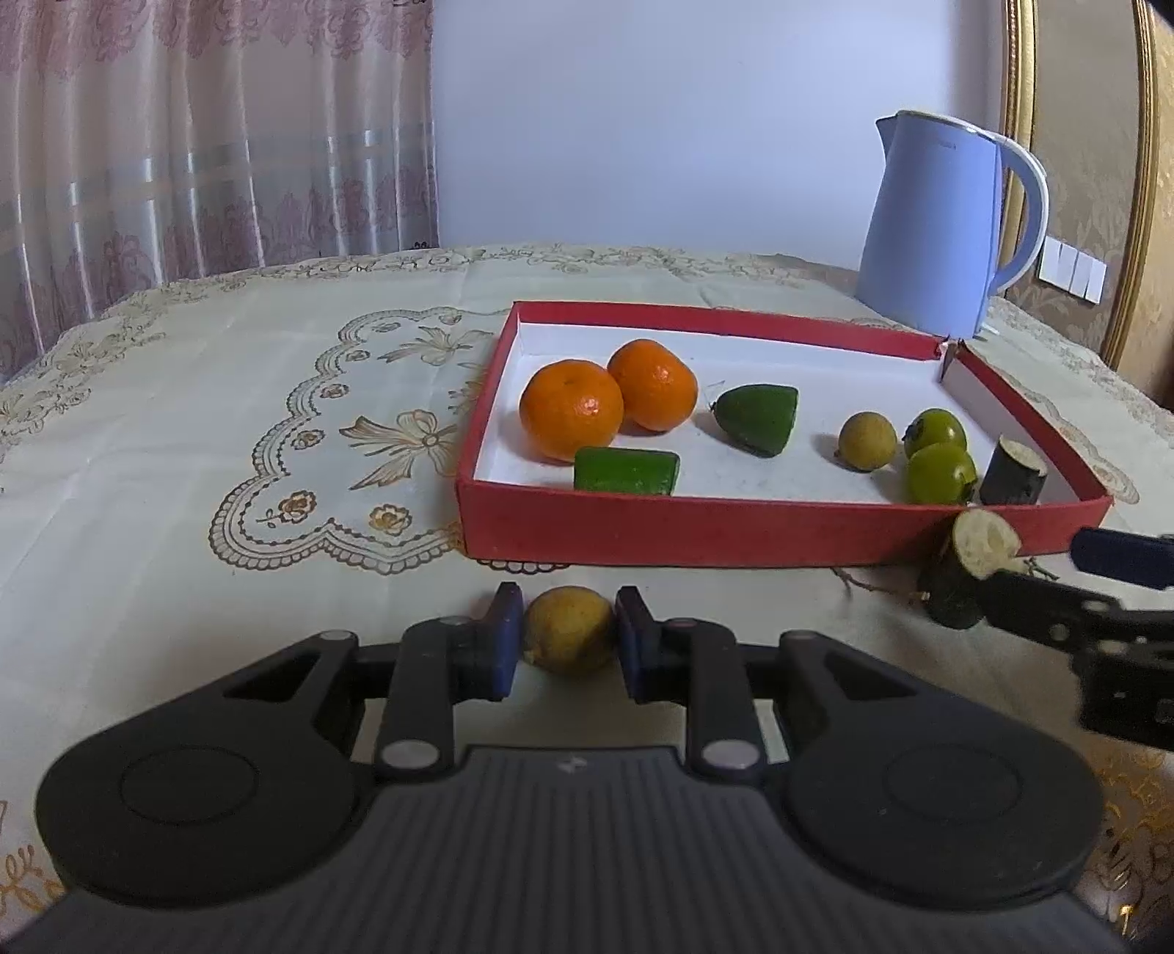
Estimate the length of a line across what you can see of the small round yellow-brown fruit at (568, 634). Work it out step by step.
True span ≈ 2.5 cm
Endpoints: (568, 585), (568, 676)
Apparent span = 676 − 585 = 91 px
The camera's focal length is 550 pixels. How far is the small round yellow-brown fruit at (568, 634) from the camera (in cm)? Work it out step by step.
Depth = focal length × true span / apparent span = 550 × 2.5 / 91 = 15.1 cm
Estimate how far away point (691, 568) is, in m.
0.190
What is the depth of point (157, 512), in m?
0.198
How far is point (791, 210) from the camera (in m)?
0.993
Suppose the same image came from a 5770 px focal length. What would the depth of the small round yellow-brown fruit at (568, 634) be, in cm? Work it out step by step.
Depth = focal length × true span / apparent span = 5770 × 2.5 / 91 = 158.5 cm
